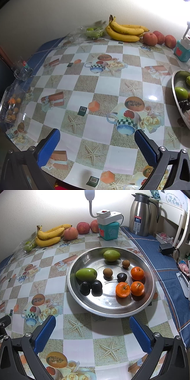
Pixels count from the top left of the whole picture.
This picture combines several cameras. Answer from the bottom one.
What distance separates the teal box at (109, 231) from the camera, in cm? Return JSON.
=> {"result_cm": 33.7}
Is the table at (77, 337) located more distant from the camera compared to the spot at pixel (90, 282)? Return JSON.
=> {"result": false}
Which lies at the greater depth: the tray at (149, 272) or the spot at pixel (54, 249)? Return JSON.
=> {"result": "spot at pixel (54, 249)"}
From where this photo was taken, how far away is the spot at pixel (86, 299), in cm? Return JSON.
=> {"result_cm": 21.3}
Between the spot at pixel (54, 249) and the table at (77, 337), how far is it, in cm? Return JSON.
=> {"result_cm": 38.2}
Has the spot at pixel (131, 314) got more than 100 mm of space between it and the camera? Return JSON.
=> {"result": true}
